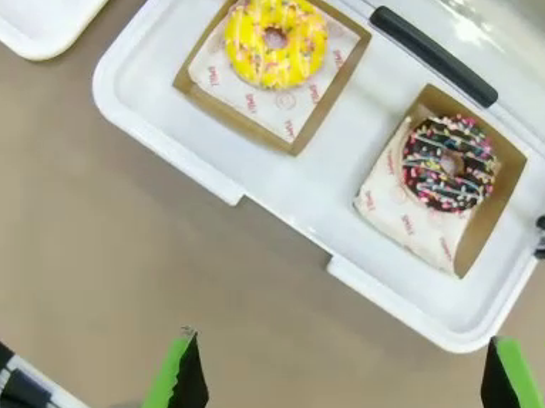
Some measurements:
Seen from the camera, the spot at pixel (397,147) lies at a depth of 462 mm.
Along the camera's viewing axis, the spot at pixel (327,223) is 471 mm out.
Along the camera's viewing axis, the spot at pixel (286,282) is 472 mm out.
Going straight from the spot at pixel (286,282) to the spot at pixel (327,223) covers 66 mm.
